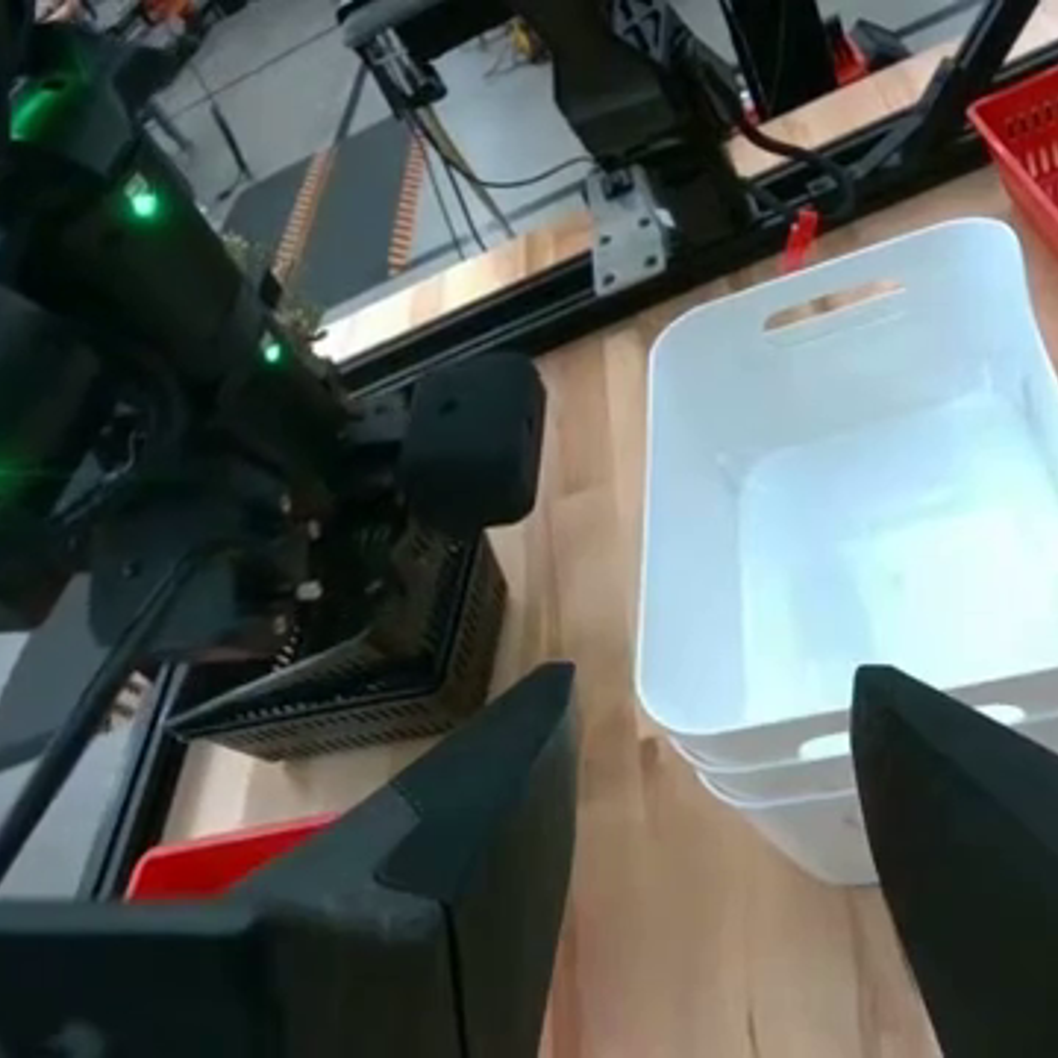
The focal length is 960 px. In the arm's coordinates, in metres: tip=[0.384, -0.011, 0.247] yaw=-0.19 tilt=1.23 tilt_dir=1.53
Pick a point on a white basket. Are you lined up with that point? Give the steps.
White basket: pixel (880, 527)
Spot straight below the gripper: below the image
Error right in the image ≈ 0.016 m
Error up in the image ≈ 0.240 m
Image right, in the arm's axes = (cos(yaw), sin(yaw)) = (cos(-0.19), sin(-0.19)) = (0.982, -0.189)
Image up, in the arm's axes = (-sin(yaw), cos(yaw)) = (0.189, 0.982)
Move = error right × image right + error up × image up = 0.016 × (0.982, -0.189) + 0.240 × (0.189, 0.982) = (0.061, 0.233) m
Goal = tip + move = (0.384, -0.011) + (0.061, 0.233) = (0.445, 0.222) m
Distance to move = √(0.061² + 0.233²) = 0.241 m
Lined up (within 0.02 m)? 0.241 ≥ 0.02, so no
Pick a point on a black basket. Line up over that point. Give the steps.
Black basket: pixel (392, 686)
Spot straight below the gripper: below the image
Error right in the image ≈ -0.205 m
Error up in the image ≈ 0.207 m
Image right, in the arm's axes = (cos(yaw), sin(yaw)) = (cos(-0.19), sin(-0.19)) = (0.982, -0.189)
Image up, in the arm's axes = (-sin(yaw), cos(yaw)) = (0.189, 0.982)
Move = error right × image right + error up × image up = -0.205 × (0.982, -0.189) + 0.207 × (0.189, 0.982) = (-0.162, 0.242) m
Goal = tip + move = (0.384, -0.011) + (-0.162, 0.242) = (0.222, 0.231) m
Distance to move = √((-0.162)² + 0.242²) = 0.291 m
Lined up already (within 0.02 m)? 0.291 ≥ 0.02, so no
